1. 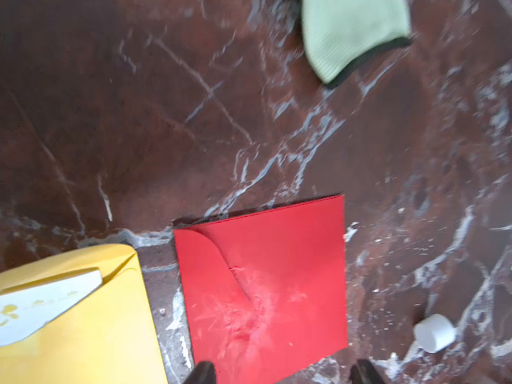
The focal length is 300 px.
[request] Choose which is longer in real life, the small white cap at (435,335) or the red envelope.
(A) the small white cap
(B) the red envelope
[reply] (B)
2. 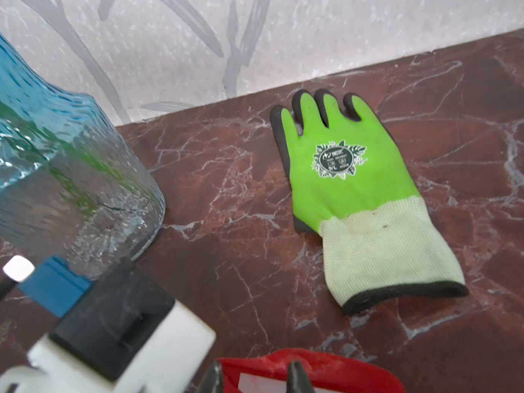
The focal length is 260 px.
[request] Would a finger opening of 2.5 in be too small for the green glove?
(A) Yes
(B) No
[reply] (A)
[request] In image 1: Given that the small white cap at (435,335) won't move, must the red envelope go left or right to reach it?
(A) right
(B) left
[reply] (A)
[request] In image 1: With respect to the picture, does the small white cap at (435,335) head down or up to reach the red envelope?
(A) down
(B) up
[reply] (B)
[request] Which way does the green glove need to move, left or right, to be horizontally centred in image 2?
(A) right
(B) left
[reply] (B)
